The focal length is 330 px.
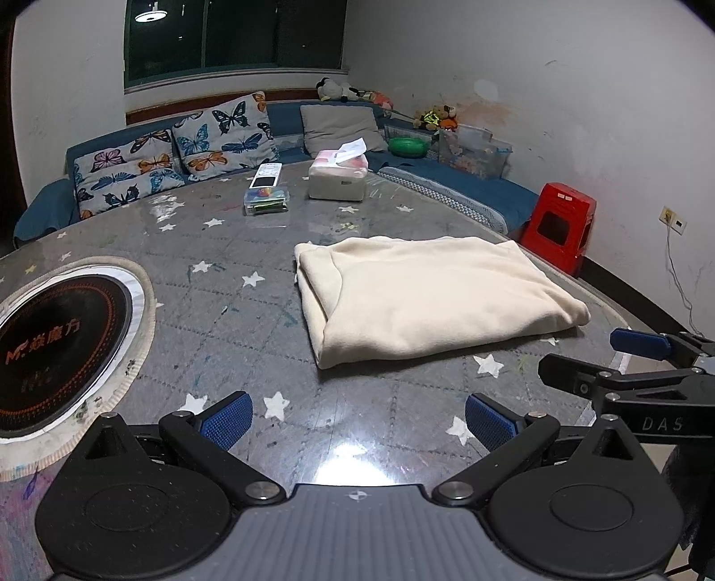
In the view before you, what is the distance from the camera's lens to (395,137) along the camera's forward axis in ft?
6.988

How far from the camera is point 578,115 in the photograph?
1349 millimetres

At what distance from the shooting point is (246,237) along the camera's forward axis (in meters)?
0.386

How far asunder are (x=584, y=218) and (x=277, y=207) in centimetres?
160.1

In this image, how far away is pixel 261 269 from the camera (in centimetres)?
33.4

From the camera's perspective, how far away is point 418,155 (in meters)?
2.063

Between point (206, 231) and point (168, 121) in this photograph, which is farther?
point (168, 121)

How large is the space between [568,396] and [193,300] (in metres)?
0.345

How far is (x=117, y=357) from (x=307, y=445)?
179 mm

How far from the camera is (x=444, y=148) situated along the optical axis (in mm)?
1943

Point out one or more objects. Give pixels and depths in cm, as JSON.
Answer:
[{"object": "white tissue box", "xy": [337, 178], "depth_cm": 47.5}, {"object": "table", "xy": [358, 437], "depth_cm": 19.6}, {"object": "folded cream garment", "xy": [429, 298], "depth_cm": 27.2}]

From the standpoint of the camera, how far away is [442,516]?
52 millimetres

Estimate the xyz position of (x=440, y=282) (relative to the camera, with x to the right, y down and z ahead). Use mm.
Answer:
(74, -28, 295)

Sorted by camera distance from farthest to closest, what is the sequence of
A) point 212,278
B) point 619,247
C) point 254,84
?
point 254,84 → point 619,247 → point 212,278

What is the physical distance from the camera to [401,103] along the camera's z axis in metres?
2.363

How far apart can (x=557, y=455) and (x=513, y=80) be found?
233.6cm

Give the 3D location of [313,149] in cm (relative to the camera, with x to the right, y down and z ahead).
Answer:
(-31.0, -111.2, 205.0)

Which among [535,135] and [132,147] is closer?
[132,147]
